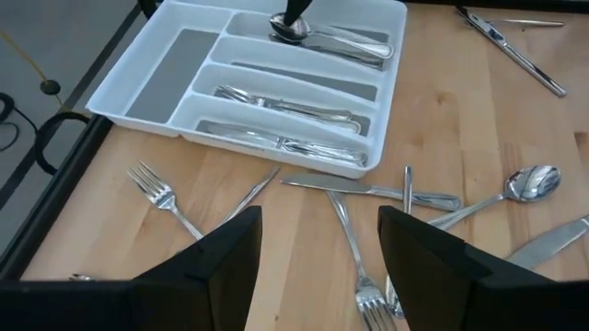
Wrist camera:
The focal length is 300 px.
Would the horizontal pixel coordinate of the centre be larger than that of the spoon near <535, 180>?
No.

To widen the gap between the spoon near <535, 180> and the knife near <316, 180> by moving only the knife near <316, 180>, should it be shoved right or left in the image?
Left.

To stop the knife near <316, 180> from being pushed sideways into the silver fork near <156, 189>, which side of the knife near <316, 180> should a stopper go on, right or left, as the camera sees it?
Left.

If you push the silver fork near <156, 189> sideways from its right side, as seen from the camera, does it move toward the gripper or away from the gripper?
Away from the gripper.

